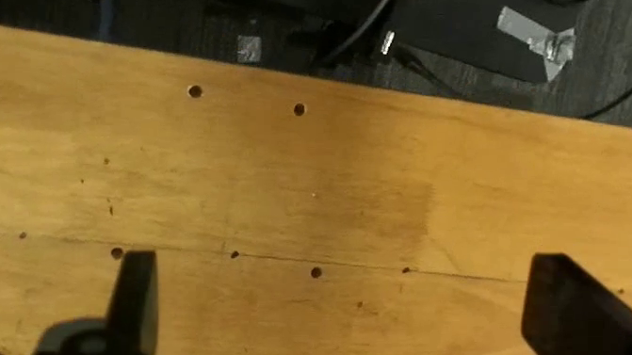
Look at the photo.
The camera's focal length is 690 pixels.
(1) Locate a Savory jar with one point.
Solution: I can't find the Savory jar in this picture.
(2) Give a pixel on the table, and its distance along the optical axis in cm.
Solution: (x=219, y=187), 51.6 centimeters
